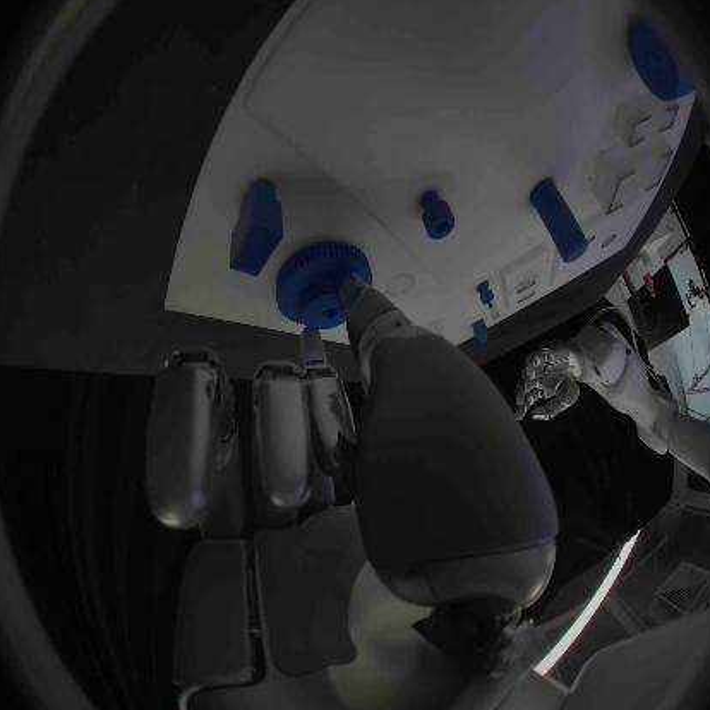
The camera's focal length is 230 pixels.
[INFO] Euclidean the wheel at x=321, y=280–the surface at x=474, y=158: 9.5 cm
[INFO] the wheel at x=321, y=280 distance from viewpoint: 13.3 cm
[INFO] depth of the surface at x=542, y=258: 17.0 cm
[INFO] camera depth of the surface at x=403, y=163: 7.9 cm
